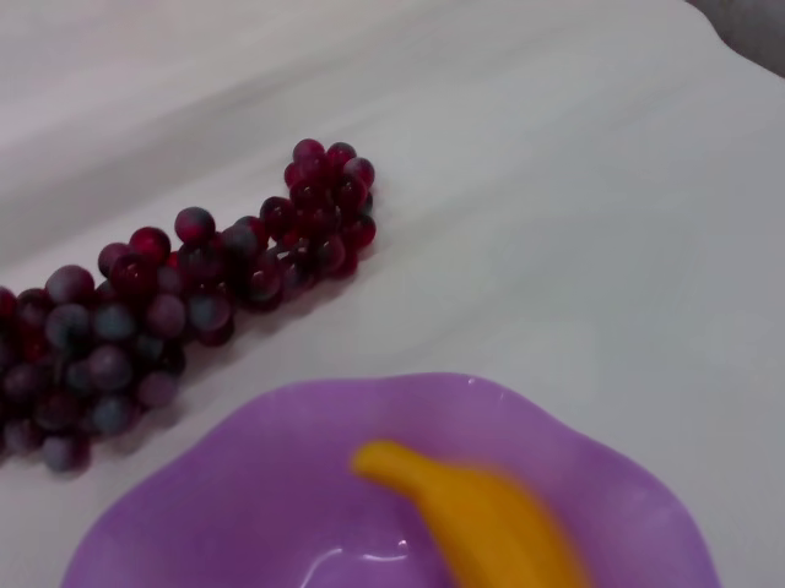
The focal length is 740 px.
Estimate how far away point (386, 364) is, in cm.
33.1
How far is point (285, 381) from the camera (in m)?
0.32
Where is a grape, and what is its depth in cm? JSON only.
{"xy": [164, 319], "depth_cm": 29.3}
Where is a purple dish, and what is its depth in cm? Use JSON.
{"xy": [263, 507], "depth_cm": 27.6}
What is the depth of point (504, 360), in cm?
33.0
